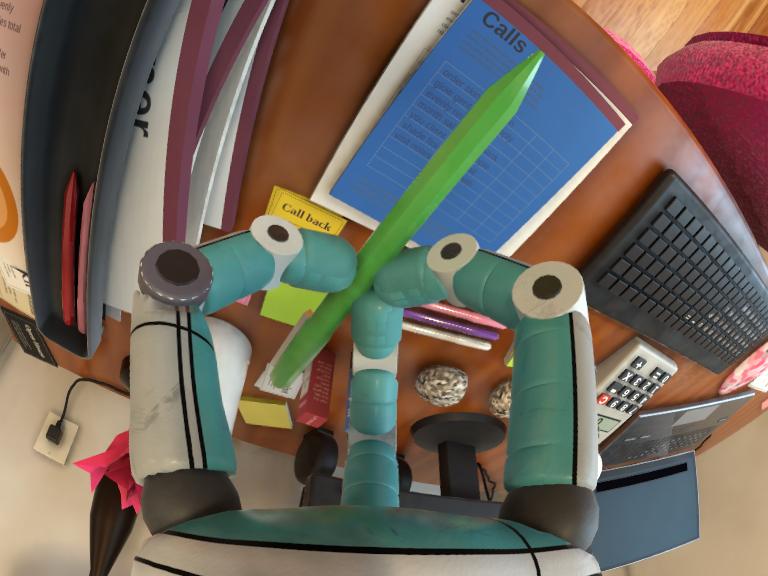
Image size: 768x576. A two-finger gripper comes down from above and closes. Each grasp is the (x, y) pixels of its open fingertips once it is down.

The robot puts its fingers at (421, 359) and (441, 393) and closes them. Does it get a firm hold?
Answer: Yes

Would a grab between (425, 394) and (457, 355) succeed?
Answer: Yes

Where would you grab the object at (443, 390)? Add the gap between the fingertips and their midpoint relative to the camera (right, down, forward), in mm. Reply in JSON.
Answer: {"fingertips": [[405, 379], [475, 372]], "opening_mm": 84, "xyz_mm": [67, 105, 443]}

